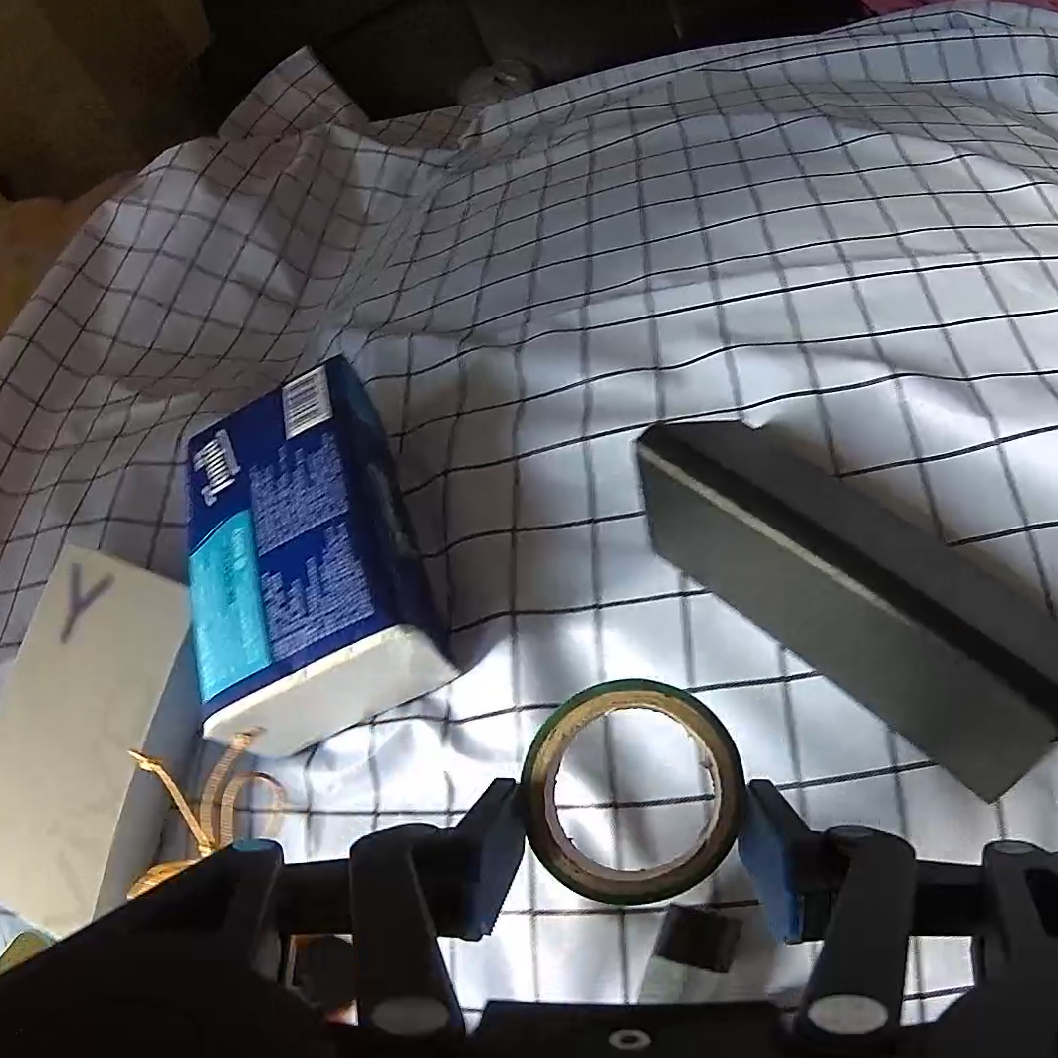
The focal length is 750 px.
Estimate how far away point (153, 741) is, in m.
0.282
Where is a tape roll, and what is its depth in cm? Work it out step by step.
Pixel: (622, 889)
Opposite edges: (619, 681), (648, 902)
Apparent span = √((648 − 619)² + (902 − 681)²) = 223 px
Physical span ≈ 4.1 cm
Distance from the camera = focal length × physical span ÷ apparent span = 750 × 4.1 ÷ 223 = 13.8 cm
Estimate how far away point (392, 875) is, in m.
0.082
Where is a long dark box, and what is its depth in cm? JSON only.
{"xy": [943, 651], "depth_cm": 19.3}
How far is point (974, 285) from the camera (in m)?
0.311
